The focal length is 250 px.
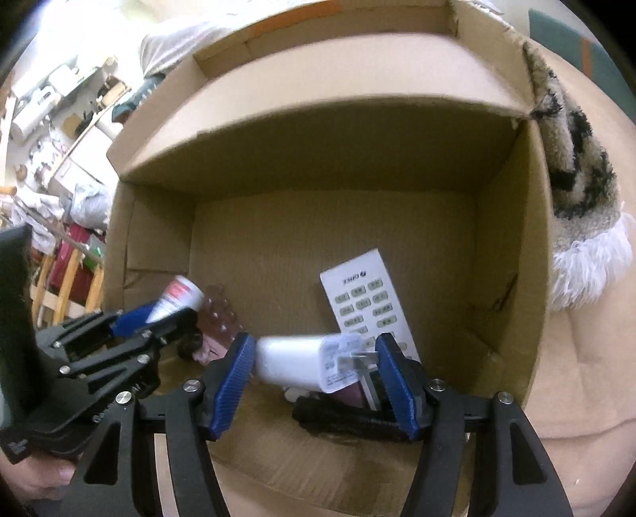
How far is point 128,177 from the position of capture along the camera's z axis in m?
0.150

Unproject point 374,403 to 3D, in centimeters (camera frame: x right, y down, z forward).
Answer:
(4.0, 8.8, 14.9)

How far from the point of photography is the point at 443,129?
80 mm

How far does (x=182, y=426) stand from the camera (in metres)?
0.053

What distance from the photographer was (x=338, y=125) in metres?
0.095

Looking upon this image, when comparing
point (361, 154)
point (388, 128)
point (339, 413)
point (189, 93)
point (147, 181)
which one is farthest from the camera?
point (189, 93)

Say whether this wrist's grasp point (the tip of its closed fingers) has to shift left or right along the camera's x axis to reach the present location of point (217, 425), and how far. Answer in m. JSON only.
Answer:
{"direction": "left", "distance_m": 0.032}

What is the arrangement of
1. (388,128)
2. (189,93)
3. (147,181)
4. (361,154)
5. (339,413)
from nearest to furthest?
(388,128)
(361,154)
(339,413)
(147,181)
(189,93)

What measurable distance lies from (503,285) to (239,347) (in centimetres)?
12.7

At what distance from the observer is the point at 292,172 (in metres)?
0.155

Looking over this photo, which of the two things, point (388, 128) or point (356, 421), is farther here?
point (356, 421)

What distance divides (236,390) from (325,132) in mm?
120

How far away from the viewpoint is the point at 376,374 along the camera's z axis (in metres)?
0.152

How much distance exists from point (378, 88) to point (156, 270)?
23.8 cm

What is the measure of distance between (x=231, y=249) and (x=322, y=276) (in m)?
0.106

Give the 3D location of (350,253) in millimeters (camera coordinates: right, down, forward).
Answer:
(25, -16, 180)

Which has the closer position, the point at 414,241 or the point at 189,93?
the point at 414,241

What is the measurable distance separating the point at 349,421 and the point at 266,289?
12.5 cm

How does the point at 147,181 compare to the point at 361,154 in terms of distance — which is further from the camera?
the point at 147,181

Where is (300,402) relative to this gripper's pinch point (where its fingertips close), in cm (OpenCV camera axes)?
(-1.3, 5.2, 2.5)

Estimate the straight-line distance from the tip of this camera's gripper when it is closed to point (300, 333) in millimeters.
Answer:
66

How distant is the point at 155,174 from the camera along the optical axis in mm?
153

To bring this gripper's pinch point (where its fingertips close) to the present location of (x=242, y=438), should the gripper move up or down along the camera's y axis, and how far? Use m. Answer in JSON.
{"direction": "down", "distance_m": 0.070}

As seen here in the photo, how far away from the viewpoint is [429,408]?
0.217 ft

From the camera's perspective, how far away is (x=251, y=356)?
0.368 ft

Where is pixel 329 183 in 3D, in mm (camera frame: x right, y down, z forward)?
(9, -68, 173)

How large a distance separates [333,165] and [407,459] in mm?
190
